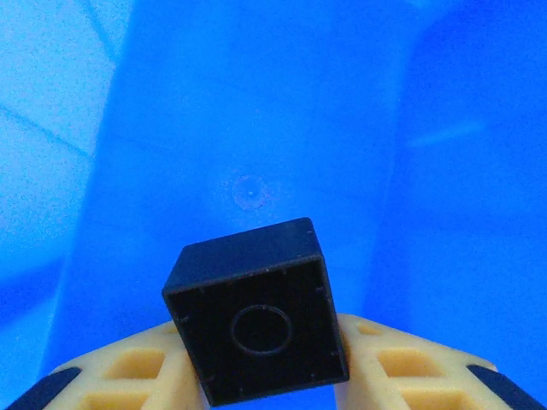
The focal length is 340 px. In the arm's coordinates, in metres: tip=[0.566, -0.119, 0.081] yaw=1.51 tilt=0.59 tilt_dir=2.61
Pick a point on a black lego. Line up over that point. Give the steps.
Black lego: pixel (257, 319)
Where the gripper would land: (271, 333)
Error right in the image ≈ -0.011 m
Error up in the image ≈ 0.010 m
Image right, in the arm's axes = (cos(yaw), sin(yaw)) = (cos(1.51), sin(1.51)) = (0.061, 0.998)
Image up, in the arm's axes = (-sin(yaw), cos(yaw)) = (-0.998, 0.061)
Move = error right × image right + error up × image up = -0.011 × (0.061, 0.998) + 0.010 × (-0.998, 0.061) = (-0.011, -0.010) m
Goal = tip + move = (0.566, -0.119) + (-0.011, -0.010) = (0.555, -0.129) m
Distance to move = √((-0.011)² + (-0.010)²) = 0.015 m
Already lined up (within 0.02 m)? 0.015 < 0.02, so yes
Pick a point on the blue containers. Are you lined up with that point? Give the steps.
Blue containers: pixel (257, 110)
Where the gripper would land: (271, 333)
Error right in the image ≈ 0.008 m, ignoring height (the point only appears left of the landing spot because of the viewpoint)
Error up in the image ≈ 0.080 m
Image right, in the arm's axes = (cos(yaw), sin(yaw)) = (cos(1.51), sin(1.51)) = (0.061, 0.998)
Image up, in the arm's axes = (-sin(yaw), cos(yaw)) = (-0.998, 0.061)
Move = error right × image right + error up × image up = 0.008 × (0.061, 0.998) + 0.080 × (-0.998, 0.061) = (-0.079, 0.013) m
Goal = tip + move = (0.566, -0.119) + (-0.079, 0.013) = (0.487, -0.106) m
Distance to move = √((-0.079)² + 0.013²) = 0.080 m
Lined up (within 0.02 m)? 0.080 ≥ 0.02, so no
